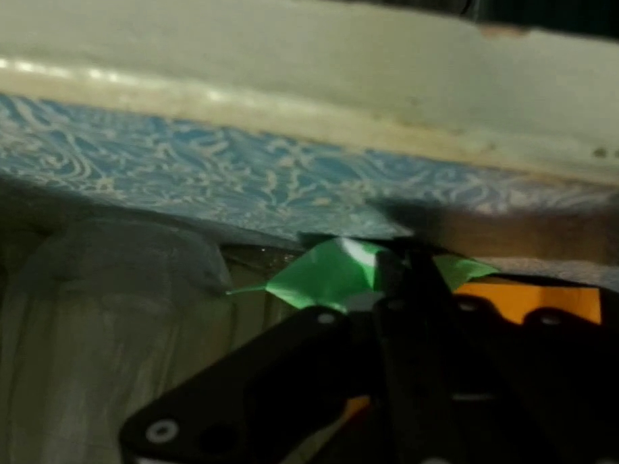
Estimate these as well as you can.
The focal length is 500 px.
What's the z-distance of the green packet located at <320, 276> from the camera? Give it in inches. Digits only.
7.0
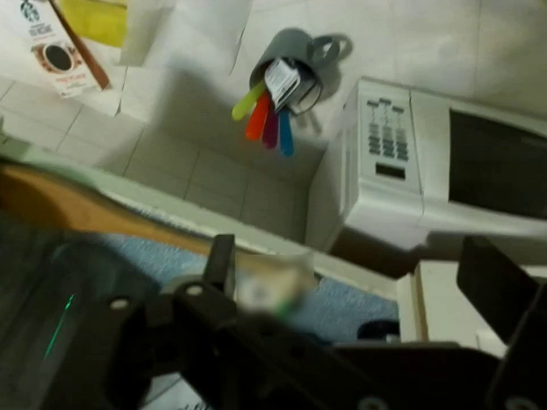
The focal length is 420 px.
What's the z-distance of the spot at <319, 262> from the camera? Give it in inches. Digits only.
17.3
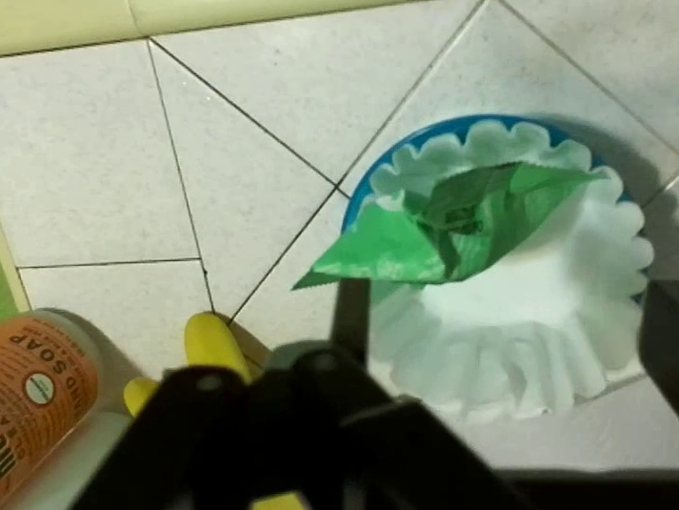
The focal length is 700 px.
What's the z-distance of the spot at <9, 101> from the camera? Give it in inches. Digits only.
13.7
